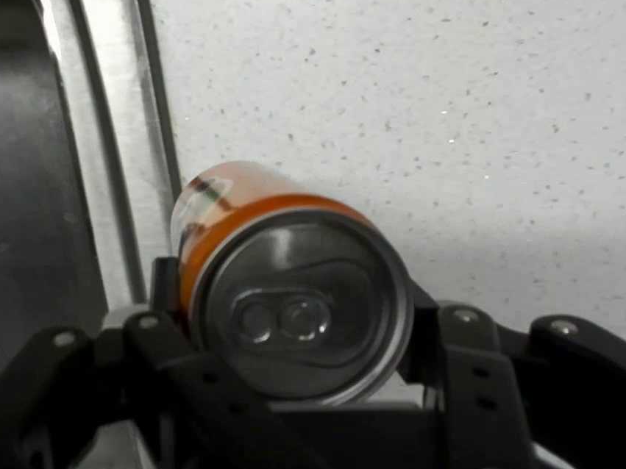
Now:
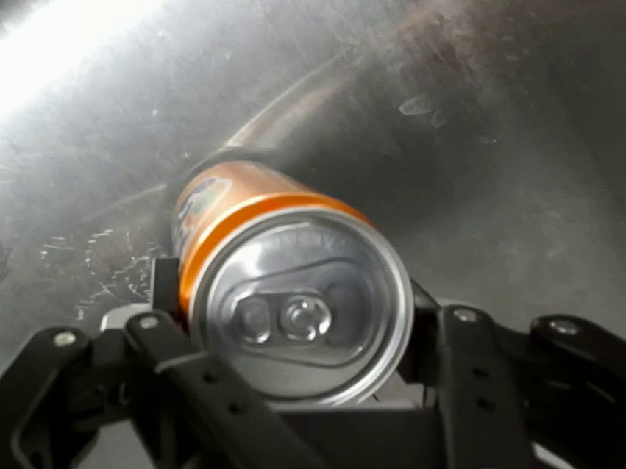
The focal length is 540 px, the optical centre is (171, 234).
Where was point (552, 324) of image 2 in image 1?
on the gripper
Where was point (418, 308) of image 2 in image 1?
on the gripper
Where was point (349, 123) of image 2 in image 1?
[29, 194]
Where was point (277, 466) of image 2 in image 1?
on the gripper
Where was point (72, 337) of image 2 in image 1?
on the gripper
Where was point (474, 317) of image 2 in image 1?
on the gripper
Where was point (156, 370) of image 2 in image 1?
on the gripper
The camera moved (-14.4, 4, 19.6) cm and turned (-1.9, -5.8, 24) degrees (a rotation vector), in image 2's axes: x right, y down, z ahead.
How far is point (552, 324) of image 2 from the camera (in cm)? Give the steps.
Same point in image 1: it moves with the camera, so can't triangulate
Estimated depth: about 11.9 cm
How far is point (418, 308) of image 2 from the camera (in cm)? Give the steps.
Same point in image 1: it moves with the camera, so can't triangulate
Estimated depth: about 13.3 cm
